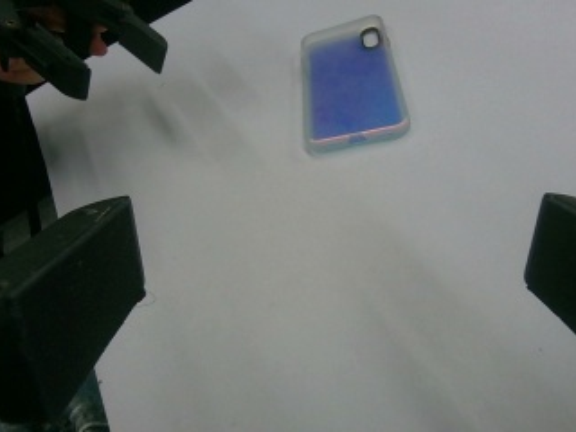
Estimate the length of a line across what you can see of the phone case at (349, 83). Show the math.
Physical span ≈ 7.5 cm
Opposite edges: (302, 95), (395, 73)
Apparent span = √((395 − 302)² + (95 − 73)²) = 96 px
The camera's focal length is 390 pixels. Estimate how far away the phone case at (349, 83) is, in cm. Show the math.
Distance = focal length × physical span ÷ apparent span = 390 × 7.5 ÷ 96 = 30.5 cm
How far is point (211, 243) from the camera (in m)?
0.25
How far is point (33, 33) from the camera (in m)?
0.22
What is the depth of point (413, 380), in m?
0.17
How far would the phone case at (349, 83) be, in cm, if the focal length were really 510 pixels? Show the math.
Distance = focal length × physical span ÷ apparent span = 510 × 7.5 ÷ 96 = 39.8 cm
